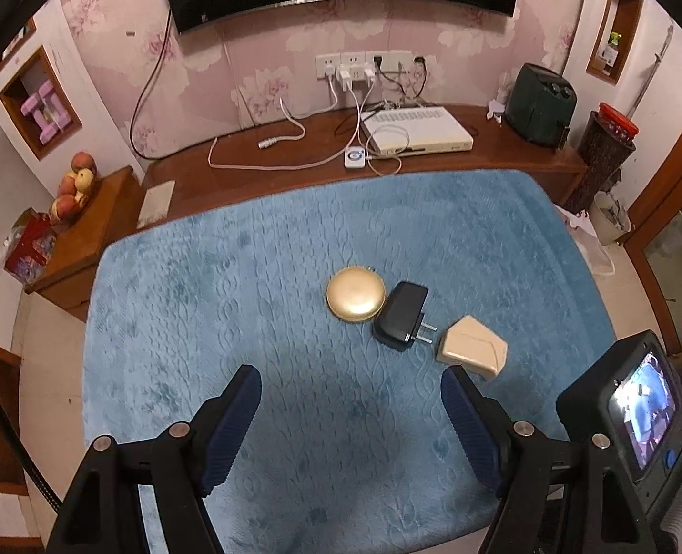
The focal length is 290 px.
Q1. Depth to point (383, 503), please. Round it.
A1. 7 in

Q2. Report the point-to-point distance between point (389, 523) and point (215, 120). Round it.
A2. 46 in

Q3. From where this photo was taken, how far away is point (570, 315)? Round it.
A3. 10 in

Q4. Point (501, 374) nearer to the lens than point (248, 240)?
A4. Yep

Q5. In this picture, how far from the camera is point (285, 419)? Round it.
A5. 9 in

Q6. Can you tell me which is farther away, point (389, 523) or point (215, 120)?
A6. Point (215, 120)

